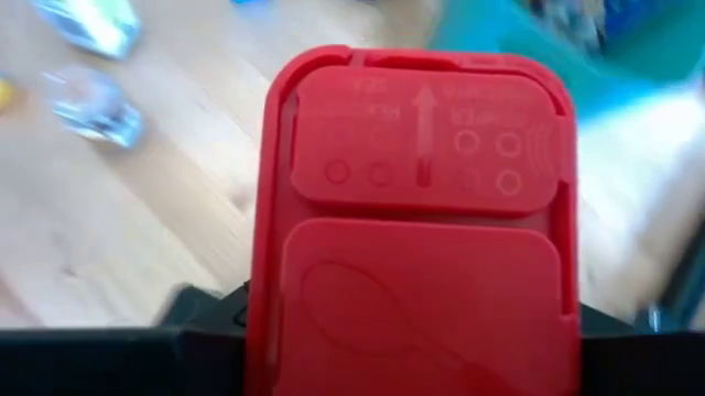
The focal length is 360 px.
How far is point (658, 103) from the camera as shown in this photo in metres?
0.39

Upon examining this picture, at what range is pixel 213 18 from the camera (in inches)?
12.86

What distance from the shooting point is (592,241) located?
32.3 cm

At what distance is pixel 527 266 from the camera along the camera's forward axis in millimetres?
48

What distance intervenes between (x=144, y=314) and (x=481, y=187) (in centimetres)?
26.6

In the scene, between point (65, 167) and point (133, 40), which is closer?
point (65, 167)

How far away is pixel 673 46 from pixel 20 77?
50.7cm

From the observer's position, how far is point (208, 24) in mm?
324

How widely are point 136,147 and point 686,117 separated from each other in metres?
0.55

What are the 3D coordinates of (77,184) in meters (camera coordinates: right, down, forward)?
(-0.203, -0.009, 0.264)

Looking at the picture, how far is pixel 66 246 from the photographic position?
0.820 feet

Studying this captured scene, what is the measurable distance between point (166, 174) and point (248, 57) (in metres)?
0.13

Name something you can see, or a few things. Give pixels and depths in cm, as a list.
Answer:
- red flip lid [413, 209]: 5.0 cm

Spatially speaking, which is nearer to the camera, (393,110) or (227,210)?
(393,110)

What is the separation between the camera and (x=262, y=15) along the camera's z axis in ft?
1.10

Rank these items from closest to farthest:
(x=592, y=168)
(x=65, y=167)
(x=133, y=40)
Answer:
1. (x=65, y=167)
2. (x=133, y=40)
3. (x=592, y=168)

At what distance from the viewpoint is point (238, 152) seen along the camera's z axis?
292 millimetres

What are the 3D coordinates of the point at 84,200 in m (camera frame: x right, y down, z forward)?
(-0.196, 0.003, 0.261)
